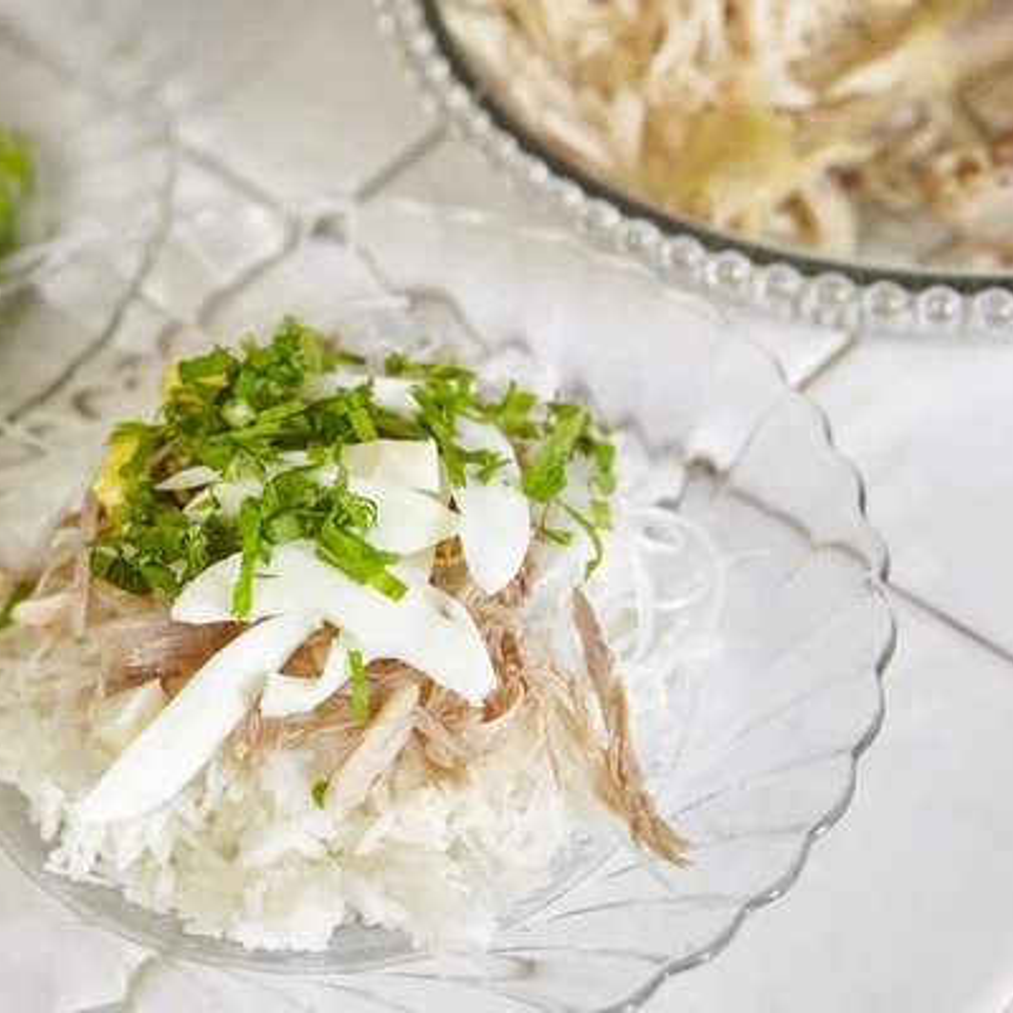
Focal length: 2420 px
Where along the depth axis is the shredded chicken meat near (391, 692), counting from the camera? 49.3 cm.
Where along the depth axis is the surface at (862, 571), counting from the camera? 53.2 cm.
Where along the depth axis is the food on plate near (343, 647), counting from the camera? 48.9 cm.
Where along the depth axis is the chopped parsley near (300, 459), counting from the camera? 50.8 cm.
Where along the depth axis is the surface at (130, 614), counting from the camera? 50.9 cm.
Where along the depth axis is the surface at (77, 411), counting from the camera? 60.4 cm.
